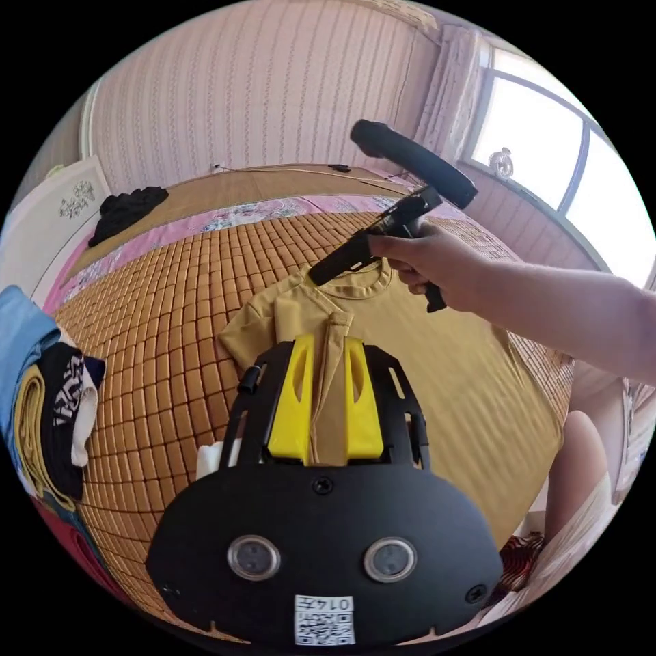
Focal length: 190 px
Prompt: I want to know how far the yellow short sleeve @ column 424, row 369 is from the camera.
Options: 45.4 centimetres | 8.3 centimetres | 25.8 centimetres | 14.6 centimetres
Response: 25.8 centimetres

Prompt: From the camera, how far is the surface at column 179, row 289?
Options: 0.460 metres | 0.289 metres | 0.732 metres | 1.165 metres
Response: 0.289 metres

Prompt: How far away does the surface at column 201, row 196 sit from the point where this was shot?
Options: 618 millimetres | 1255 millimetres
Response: 618 millimetres

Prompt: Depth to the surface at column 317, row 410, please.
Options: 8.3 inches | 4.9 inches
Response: 8.3 inches

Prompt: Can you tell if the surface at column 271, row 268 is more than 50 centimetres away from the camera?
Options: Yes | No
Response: No

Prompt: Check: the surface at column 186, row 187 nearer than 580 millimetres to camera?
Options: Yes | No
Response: No

